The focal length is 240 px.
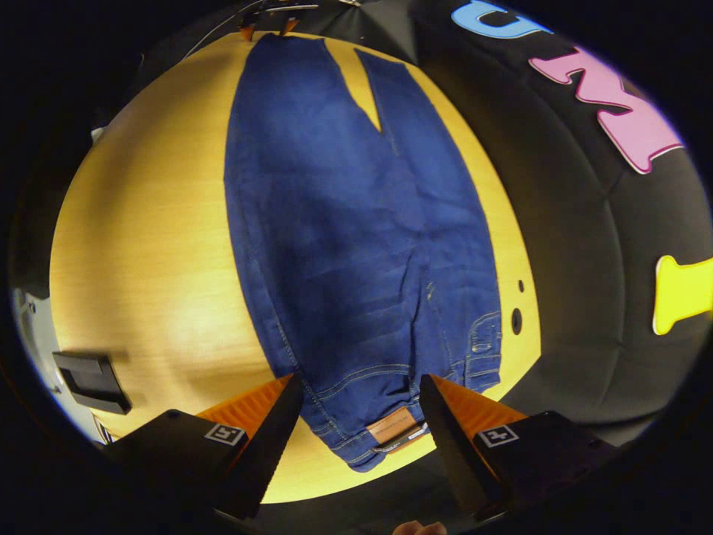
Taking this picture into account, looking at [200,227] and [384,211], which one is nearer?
[200,227]

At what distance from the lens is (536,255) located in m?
0.376

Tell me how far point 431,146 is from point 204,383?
1.421ft

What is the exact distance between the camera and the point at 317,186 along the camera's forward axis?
208 millimetres

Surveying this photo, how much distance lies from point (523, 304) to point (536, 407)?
295mm

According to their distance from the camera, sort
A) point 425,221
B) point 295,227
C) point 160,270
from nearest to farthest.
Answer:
point 160,270 → point 295,227 → point 425,221

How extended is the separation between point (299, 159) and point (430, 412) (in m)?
0.255

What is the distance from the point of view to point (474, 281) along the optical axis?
277mm

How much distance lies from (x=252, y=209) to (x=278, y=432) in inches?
6.83

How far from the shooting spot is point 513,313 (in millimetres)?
327

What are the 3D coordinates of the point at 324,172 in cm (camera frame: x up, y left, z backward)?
(10.6, 3.2, -21.7)

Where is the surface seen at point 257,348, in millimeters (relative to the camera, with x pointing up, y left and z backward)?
(-67, 73, -154)

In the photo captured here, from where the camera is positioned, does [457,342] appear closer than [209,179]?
No

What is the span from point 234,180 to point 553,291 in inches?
21.18

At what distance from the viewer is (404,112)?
322 mm

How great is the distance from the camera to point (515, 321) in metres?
0.327

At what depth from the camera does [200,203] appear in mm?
155

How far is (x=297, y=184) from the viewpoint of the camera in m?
0.199

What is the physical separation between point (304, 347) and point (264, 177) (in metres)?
0.165

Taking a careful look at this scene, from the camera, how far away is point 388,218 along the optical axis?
23.6 cm

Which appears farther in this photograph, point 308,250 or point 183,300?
point 308,250

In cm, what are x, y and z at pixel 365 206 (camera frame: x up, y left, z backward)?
(6.8, -0.9, -22.7)

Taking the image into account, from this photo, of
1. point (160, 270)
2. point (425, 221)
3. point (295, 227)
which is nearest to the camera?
point (160, 270)
